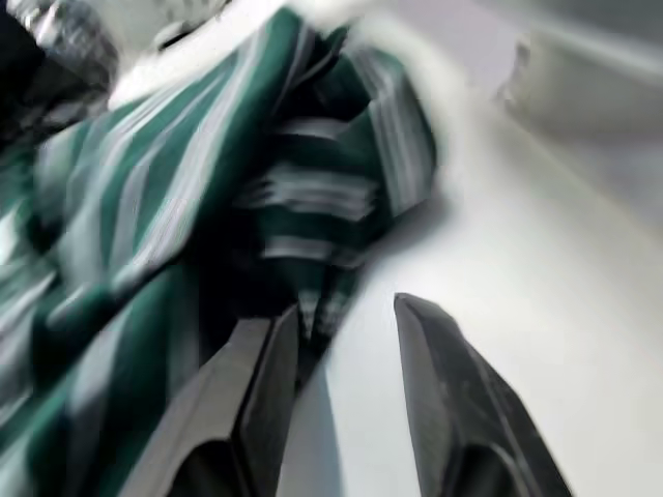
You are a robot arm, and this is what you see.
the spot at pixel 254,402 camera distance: 0.06 m.
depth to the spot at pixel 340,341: 0.12 m.
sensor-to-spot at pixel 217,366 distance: 0.07 m.
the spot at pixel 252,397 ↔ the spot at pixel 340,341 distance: 0.06 m.
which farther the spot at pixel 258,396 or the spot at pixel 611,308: The spot at pixel 611,308.
